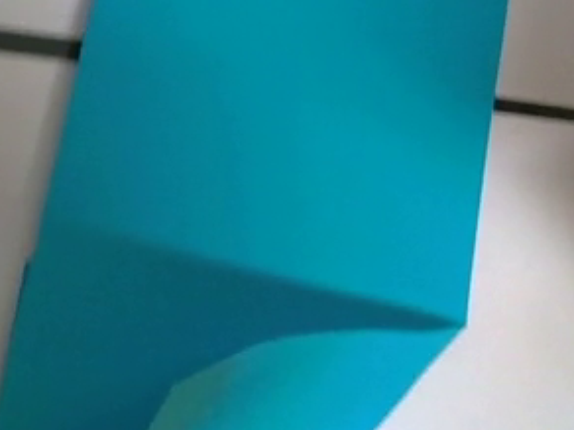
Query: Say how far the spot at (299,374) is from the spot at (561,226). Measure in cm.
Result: 8.6cm.
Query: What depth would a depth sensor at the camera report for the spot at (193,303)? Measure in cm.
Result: 13.8cm.
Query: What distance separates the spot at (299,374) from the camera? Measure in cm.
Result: 15.1cm.
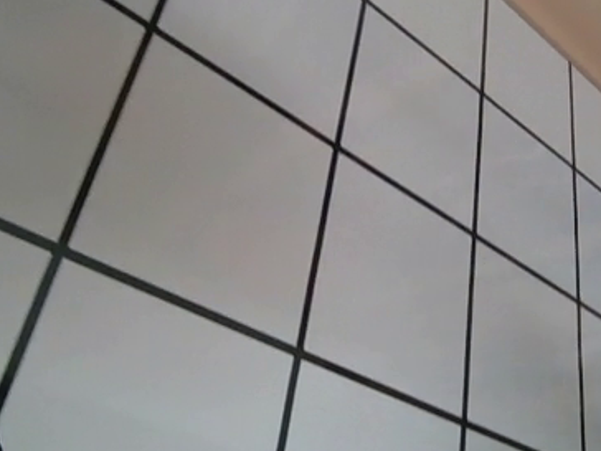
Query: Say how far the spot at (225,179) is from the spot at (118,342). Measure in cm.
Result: 7.8cm.
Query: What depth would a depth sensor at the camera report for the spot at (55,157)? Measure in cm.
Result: 21.8cm.
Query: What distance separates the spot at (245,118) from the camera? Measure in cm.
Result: 27.5cm.
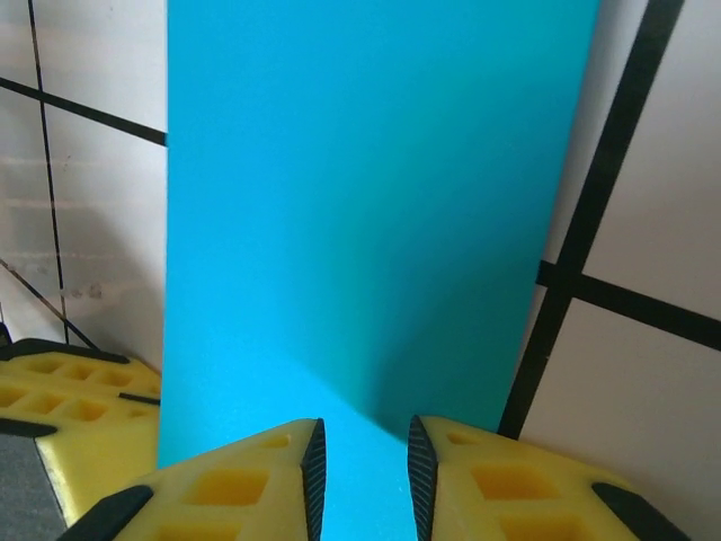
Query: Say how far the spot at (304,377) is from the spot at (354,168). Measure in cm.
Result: 5.3cm.
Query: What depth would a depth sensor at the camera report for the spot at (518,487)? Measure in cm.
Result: 7.2cm.
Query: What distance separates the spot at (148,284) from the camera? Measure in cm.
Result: 15.2cm.
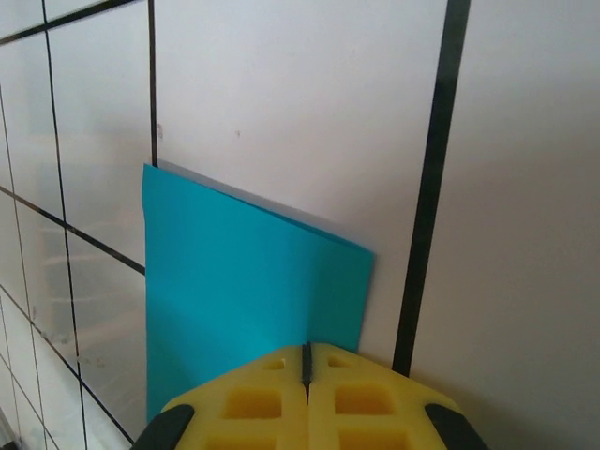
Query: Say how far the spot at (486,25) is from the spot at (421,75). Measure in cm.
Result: 1.2cm.
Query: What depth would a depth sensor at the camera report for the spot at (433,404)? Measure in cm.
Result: 6.3cm.
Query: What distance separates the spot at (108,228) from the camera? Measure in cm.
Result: 16.7cm.
